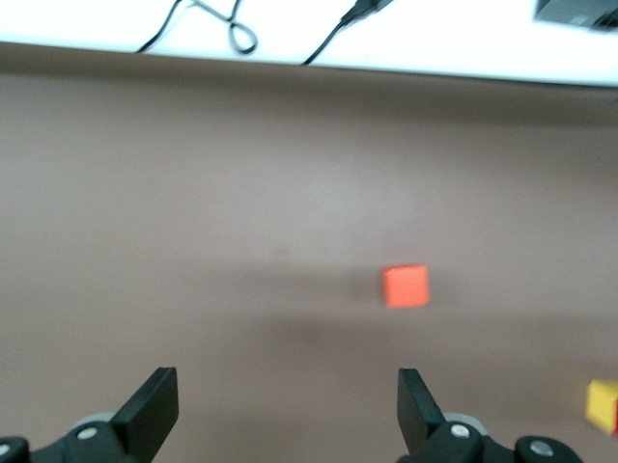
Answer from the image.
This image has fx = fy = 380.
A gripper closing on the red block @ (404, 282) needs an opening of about 0.06 m.
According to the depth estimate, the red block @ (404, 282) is 0.49 m from the camera.
